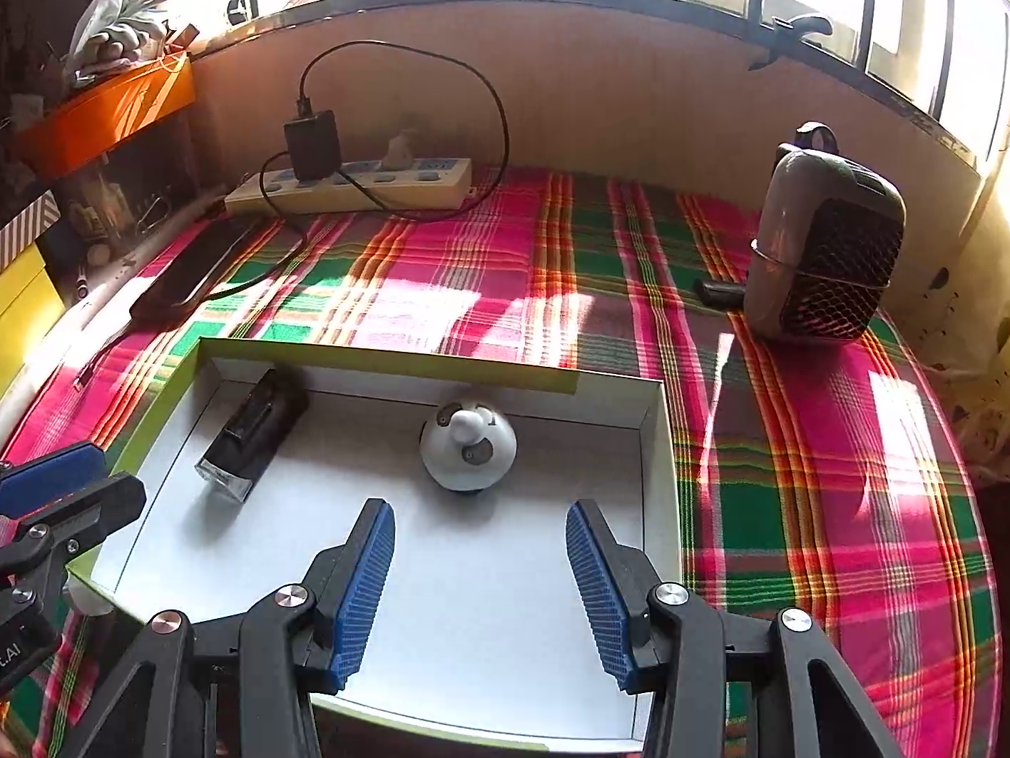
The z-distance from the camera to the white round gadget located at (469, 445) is 179 millimetres.
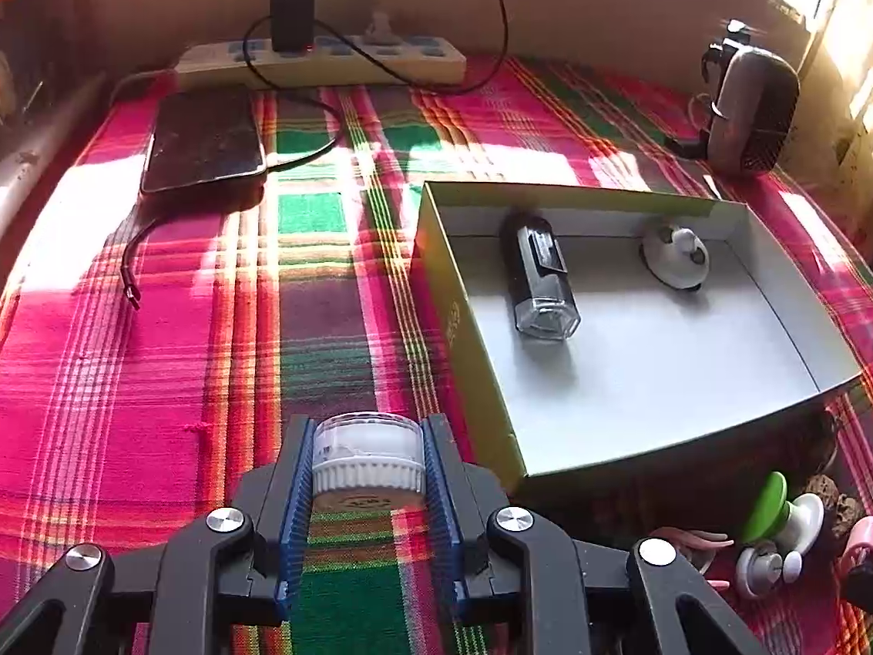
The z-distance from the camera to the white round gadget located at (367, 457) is 102 millimetres.
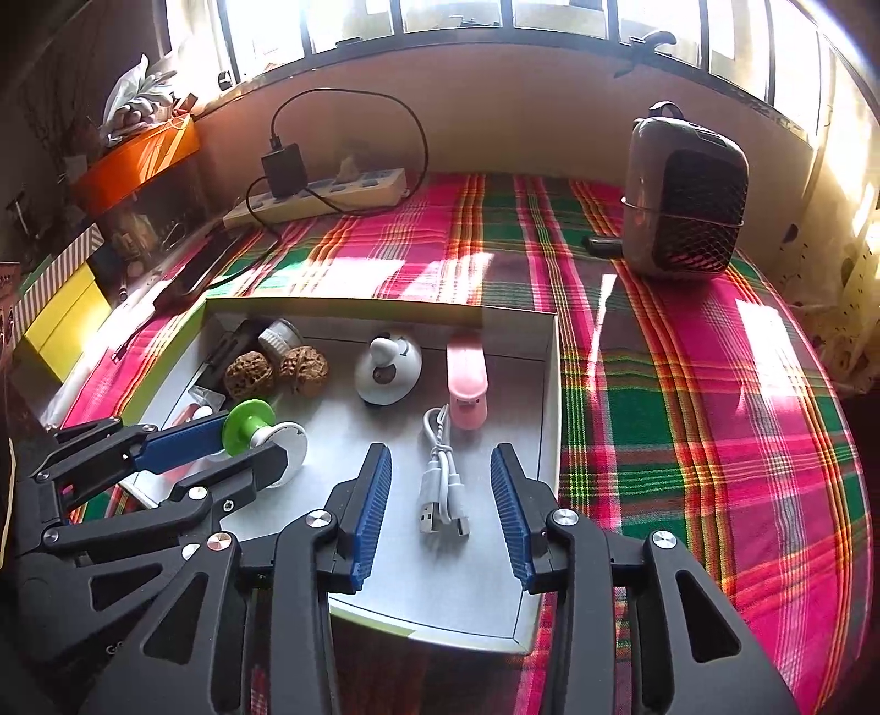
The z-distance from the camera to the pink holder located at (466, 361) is 158 millimetres.
